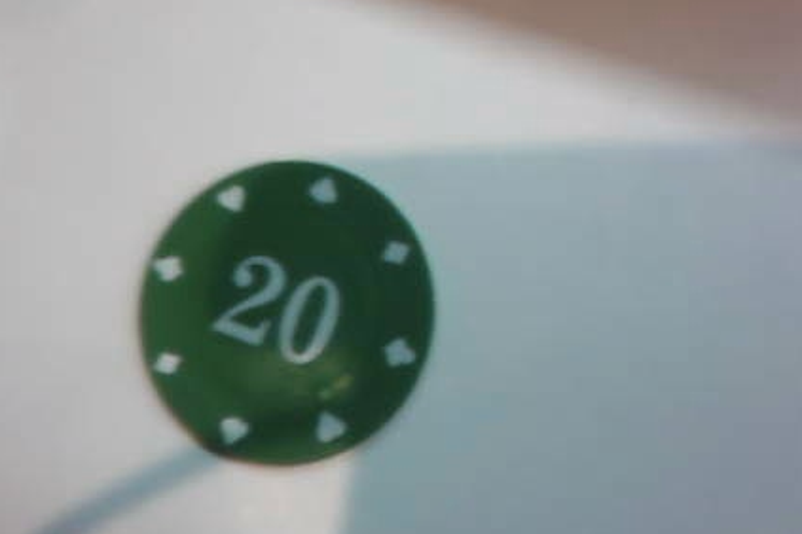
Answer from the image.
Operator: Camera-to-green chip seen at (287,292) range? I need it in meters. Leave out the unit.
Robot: 0.111
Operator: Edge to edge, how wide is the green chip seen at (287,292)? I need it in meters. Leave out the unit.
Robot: 0.038
